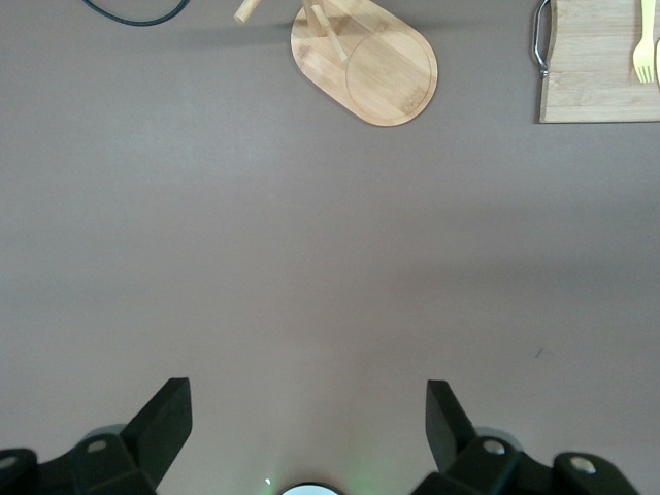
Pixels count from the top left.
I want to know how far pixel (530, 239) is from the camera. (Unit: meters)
0.61 m
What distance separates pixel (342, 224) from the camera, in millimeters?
616 mm
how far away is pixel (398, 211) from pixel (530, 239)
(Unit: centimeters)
21 cm
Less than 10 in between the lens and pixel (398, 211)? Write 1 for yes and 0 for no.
0
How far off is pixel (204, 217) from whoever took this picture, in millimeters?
621 mm
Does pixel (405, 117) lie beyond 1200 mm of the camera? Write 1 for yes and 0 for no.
0
